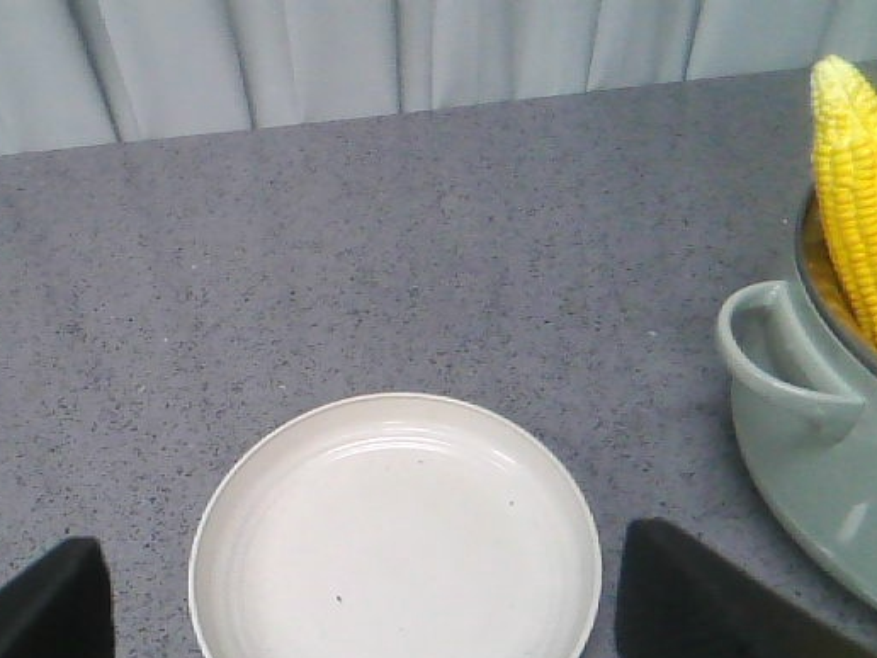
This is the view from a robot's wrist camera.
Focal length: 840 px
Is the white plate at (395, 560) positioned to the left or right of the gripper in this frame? I'd say right.
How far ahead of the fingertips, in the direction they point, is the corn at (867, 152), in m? Around 0.239 m to go.
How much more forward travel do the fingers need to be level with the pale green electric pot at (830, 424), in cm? 19.8 cm forward.
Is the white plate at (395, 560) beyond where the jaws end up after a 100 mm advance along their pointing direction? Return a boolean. True
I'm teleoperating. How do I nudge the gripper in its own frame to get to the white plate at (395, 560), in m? Measured from the fingertips in the end effector's frame, the white plate at (395, 560) lies 0.019 m to the right, 0.168 m down and 0.251 m forward.
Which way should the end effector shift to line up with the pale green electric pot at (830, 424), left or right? My answer: right.
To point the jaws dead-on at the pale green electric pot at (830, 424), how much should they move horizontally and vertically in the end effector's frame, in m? The alignment correction needed for the pale green electric pot at (830, 424) in the tool frame is 0.186 m to the right and 0.070 m down.
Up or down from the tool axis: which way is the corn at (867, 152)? For pointing at the corn at (867, 152), the required vertical shift in the gripper's own frame is up.
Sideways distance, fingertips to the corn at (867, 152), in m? 0.202 m to the right to line up with the corn at (867, 152).
